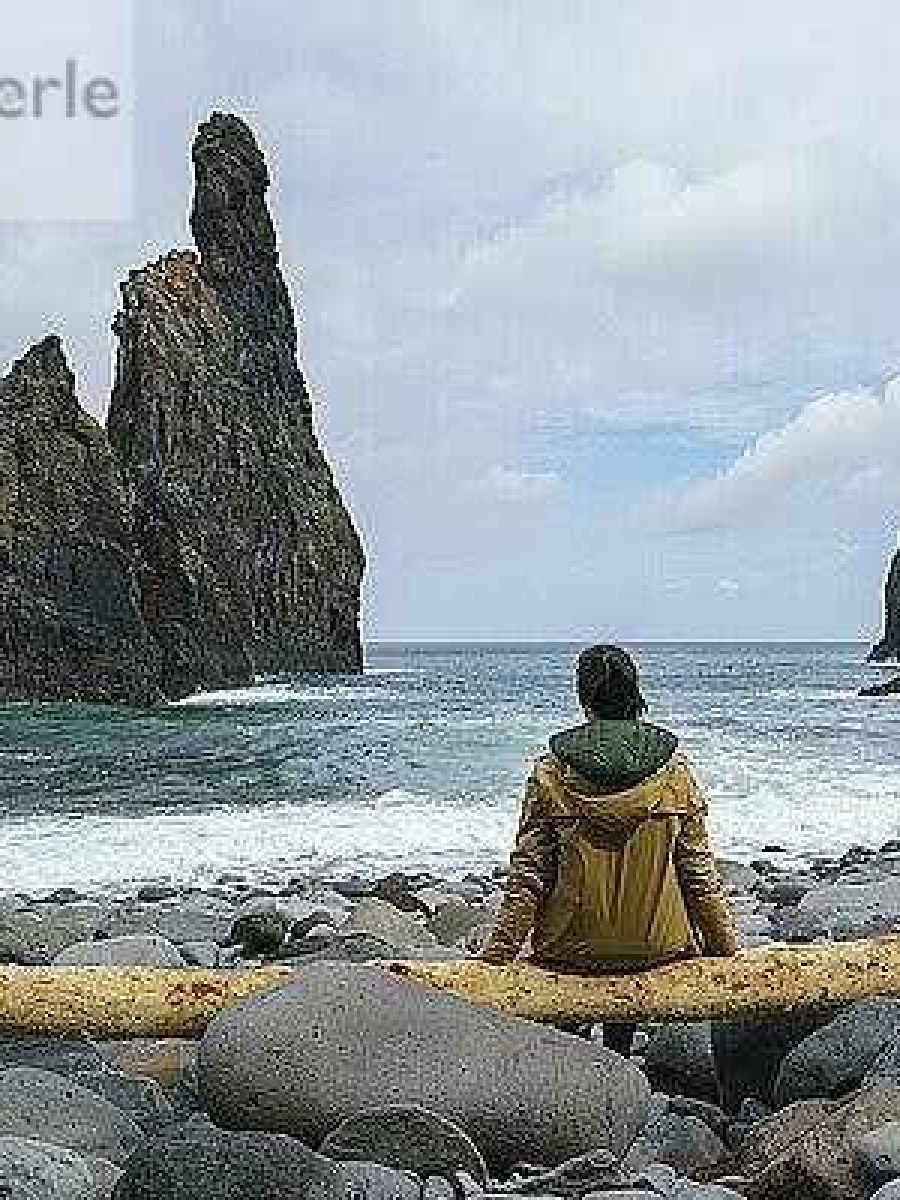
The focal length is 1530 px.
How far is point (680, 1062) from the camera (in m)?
5.859
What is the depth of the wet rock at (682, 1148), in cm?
498.0
